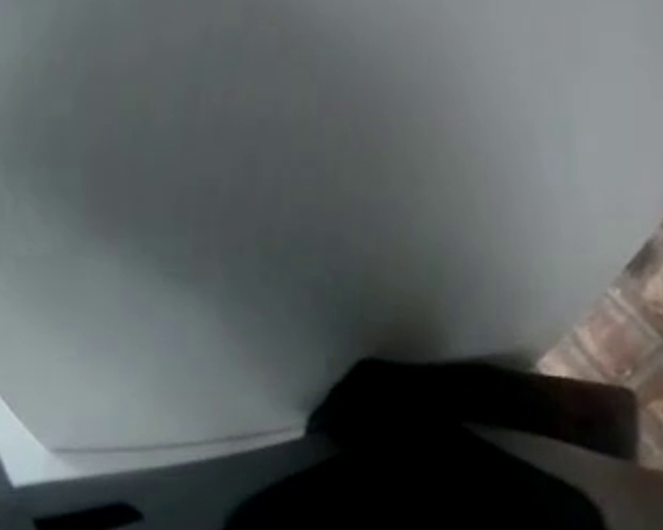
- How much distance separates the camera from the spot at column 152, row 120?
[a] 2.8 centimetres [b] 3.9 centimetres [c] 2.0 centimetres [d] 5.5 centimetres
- b
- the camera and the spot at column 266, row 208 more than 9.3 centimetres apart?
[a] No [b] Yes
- a
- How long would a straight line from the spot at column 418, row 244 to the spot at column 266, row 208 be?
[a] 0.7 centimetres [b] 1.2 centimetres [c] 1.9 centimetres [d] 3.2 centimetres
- d
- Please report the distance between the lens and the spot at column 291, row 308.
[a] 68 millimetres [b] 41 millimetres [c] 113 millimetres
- a
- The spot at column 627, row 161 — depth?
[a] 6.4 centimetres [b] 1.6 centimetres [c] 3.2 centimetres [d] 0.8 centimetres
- a
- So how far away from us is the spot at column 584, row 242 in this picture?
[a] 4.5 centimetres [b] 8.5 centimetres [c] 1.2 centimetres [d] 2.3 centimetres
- b
